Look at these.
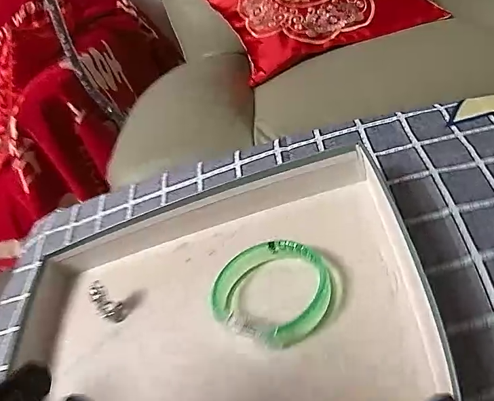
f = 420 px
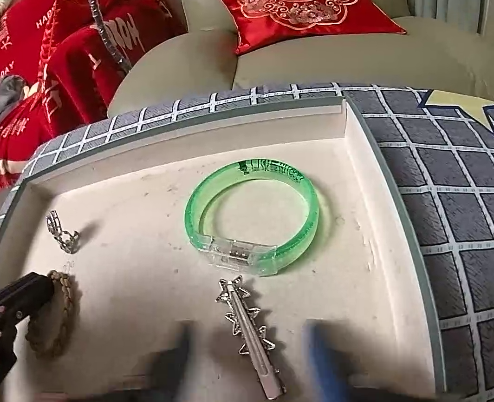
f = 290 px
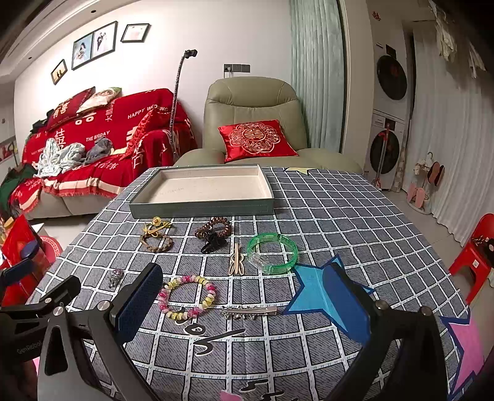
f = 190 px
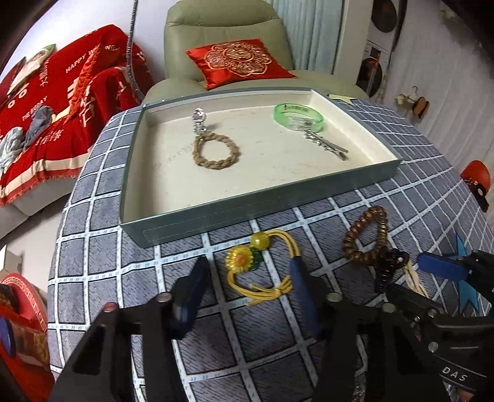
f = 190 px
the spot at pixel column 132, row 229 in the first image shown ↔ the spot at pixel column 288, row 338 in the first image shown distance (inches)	6.6
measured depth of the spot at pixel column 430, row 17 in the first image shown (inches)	27.5
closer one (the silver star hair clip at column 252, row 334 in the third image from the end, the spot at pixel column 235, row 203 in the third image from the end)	silver star hair clip at column 252, row 334 in the third image from the end
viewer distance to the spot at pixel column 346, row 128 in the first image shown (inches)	14.8
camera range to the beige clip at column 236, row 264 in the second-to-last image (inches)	10.2
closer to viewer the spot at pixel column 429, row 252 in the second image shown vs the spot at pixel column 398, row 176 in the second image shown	spot at pixel column 429, row 252 in the second image shown
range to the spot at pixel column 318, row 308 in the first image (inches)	9.2
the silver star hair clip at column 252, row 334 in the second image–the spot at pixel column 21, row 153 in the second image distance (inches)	39.3
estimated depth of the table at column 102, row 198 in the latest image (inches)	6.1
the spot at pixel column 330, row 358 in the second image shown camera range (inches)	3.5
